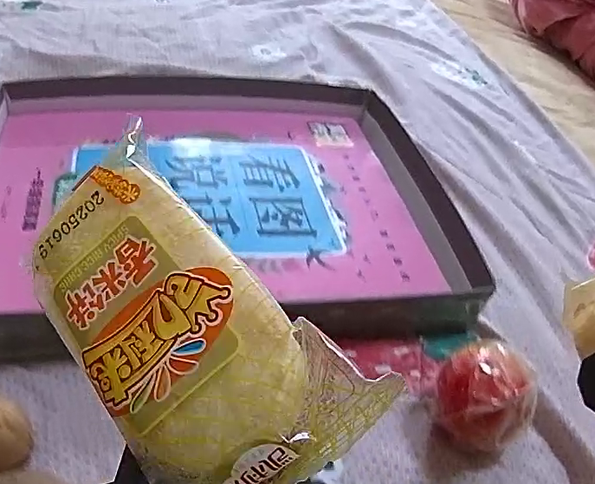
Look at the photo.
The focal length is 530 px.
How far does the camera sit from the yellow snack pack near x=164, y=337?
9.6 cm.
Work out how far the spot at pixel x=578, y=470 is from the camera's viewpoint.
24.4 cm.
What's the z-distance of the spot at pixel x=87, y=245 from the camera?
10.9 cm.
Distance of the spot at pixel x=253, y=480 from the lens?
8.9 cm.
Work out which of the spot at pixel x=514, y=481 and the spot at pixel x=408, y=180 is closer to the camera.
The spot at pixel x=514, y=481.
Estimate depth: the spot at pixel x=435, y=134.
48.1 cm.
